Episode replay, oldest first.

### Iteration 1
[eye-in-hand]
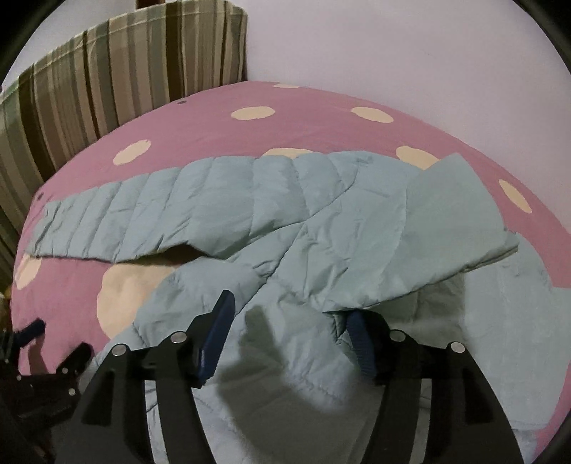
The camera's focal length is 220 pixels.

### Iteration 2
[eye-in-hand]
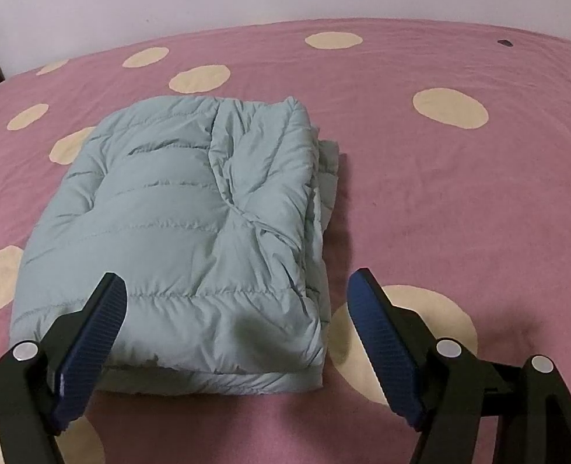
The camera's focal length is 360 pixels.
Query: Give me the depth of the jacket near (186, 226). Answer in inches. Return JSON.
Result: {"result_in": 7.8}
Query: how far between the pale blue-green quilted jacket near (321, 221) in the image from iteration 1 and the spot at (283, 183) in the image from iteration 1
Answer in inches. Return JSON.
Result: {"result_in": 2.6}
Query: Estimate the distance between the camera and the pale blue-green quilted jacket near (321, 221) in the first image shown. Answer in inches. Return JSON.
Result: {"result_in": 8.2}
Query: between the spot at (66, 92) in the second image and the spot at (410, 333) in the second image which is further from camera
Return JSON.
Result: {"result": "spot at (66, 92) in the second image"}
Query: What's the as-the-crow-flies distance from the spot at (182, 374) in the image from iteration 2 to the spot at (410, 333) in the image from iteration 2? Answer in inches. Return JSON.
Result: {"result_in": 5.4}
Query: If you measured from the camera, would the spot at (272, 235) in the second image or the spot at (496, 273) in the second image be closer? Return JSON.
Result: {"result": "spot at (272, 235) in the second image"}
